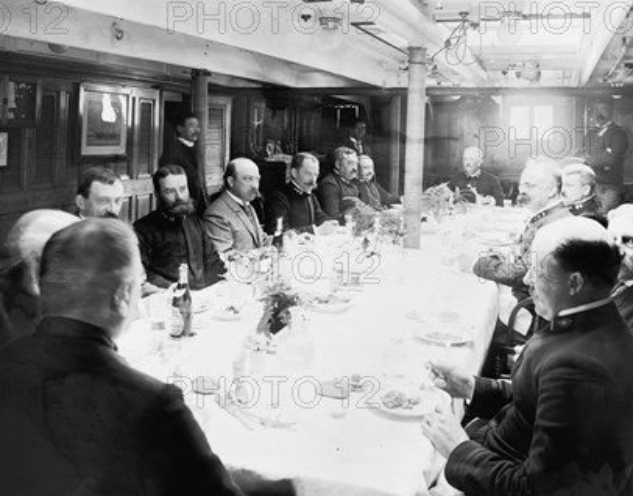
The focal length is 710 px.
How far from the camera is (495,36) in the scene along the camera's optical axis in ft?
21.3

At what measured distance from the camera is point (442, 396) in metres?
1.85

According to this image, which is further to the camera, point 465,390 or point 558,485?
point 465,390

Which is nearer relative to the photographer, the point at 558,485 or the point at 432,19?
the point at 558,485

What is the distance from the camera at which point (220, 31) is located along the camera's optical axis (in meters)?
5.08

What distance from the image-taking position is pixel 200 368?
1.93m

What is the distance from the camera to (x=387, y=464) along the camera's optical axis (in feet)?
4.79

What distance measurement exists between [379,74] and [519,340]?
5.78m

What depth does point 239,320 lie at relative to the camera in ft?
8.01

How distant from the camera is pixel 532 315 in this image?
3398 mm

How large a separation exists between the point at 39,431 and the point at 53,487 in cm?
11

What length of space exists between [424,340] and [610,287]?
2.89ft

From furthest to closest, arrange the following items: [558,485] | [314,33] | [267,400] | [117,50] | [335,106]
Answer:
[335,106] > [314,33] > [117,50] > [267,400] > [558,485]

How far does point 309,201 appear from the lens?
214 inches

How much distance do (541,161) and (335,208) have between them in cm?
241

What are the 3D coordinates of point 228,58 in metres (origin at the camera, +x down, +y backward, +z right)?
(-1.77, -6.60, -0.82)

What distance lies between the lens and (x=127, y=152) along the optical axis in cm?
573

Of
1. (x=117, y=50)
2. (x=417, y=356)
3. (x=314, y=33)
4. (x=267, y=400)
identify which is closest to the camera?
(x=267, y=400)

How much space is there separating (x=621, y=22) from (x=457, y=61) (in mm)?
2929

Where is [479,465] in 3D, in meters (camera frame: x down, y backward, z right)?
(0.45, -1.46, 0.34)

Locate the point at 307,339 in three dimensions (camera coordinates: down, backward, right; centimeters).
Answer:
(24, -189, -2)

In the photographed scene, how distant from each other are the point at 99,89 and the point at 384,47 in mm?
3279

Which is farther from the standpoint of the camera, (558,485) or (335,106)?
(335,106)
